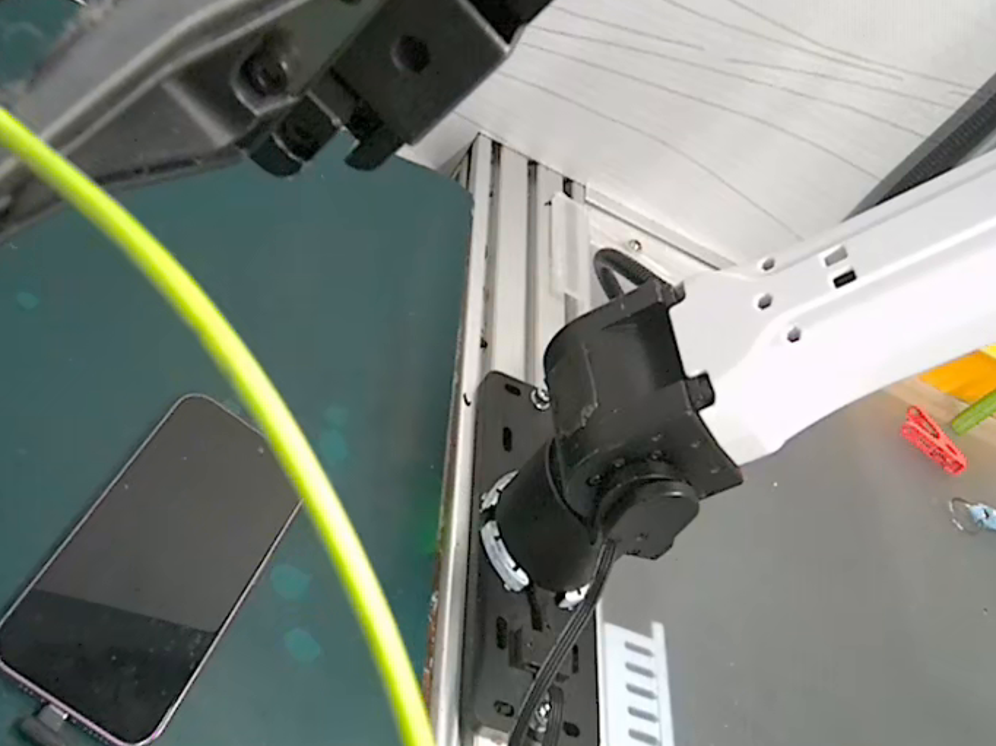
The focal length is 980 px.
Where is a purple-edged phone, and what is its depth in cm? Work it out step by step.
Location: (116, 624)
Endpoints: (84, 517), (227, 624)
Size in the image = √((227 − 84)² + (624 − 517)²) = 179 px
True size ≈ 7.1 cm
Depth = focal length × true size ÷ size in the image = 980 × 7.1 ÷ 179 = 38.9 cm
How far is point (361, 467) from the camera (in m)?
0.489
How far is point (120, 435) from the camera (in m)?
0.437
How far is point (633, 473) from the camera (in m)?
0.405
